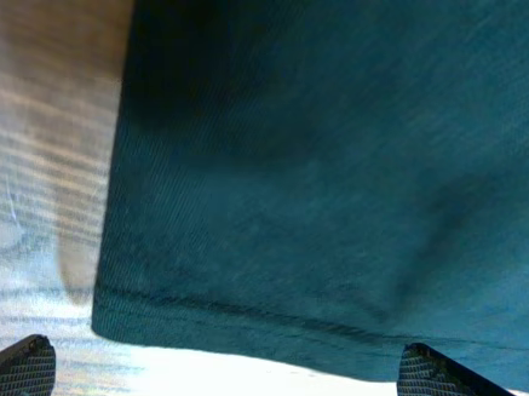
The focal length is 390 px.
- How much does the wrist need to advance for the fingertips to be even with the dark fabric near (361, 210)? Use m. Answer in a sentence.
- Moving straight along its axis, the tool tip reaches the level of the dark fabric near (361, 210) after 0.011 metres.
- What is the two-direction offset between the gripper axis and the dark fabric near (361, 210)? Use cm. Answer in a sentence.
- In gripper coordinates, pointing the fingers straight at the dark fabric near (361, 210) calls for a shift of 3.1 centimetres to the right and 3.5 centimetres up.
